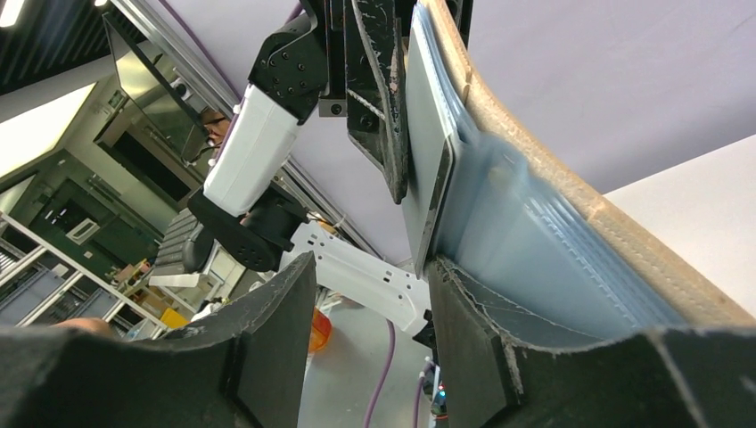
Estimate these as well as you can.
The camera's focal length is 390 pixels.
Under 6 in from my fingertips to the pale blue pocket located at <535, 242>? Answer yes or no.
Yes
